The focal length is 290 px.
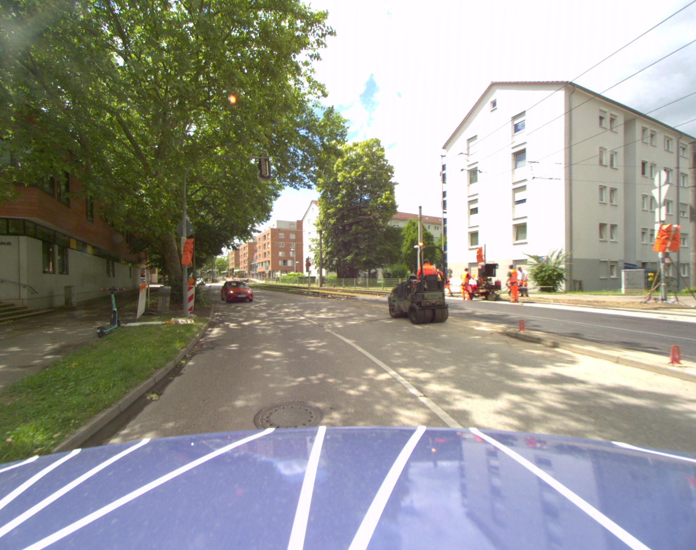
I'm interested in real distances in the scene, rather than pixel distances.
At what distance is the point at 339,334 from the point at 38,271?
569 inches

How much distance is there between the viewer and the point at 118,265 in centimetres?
2799

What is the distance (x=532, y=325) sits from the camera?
950 centimetres

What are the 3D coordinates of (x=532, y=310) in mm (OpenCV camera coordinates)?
(7764, 1520, 13248)

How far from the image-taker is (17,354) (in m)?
5.68

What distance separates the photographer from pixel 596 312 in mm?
11988

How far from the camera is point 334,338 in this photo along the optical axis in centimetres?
808

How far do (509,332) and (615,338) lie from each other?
7.08 feet

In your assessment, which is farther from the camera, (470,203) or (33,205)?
(470,203)

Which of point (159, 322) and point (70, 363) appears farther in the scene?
point (159, 322)

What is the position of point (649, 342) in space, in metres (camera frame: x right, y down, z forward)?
(6.76, 1.52, 7.27)

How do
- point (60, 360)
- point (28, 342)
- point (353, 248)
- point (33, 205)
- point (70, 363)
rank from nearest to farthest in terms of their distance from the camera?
point (70, 363) < point (60, 360) < point (28, 342) < point (33, 205) < point (353, 248)

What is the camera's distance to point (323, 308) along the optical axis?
1578 cm

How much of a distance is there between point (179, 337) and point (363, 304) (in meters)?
11.2

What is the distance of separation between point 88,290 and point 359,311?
19.2 meters

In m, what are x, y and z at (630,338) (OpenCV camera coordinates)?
(6.62, 1.52, 7.57)

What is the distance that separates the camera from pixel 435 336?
814 centimetres

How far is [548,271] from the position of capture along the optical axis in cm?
1929

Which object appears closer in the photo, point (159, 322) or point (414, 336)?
point (414, 336)

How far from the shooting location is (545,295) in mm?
19220

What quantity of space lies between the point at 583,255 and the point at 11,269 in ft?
104

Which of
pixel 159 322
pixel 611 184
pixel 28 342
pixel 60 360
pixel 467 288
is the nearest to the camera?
pixel 60 360

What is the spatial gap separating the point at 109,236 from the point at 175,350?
23145 millimetres
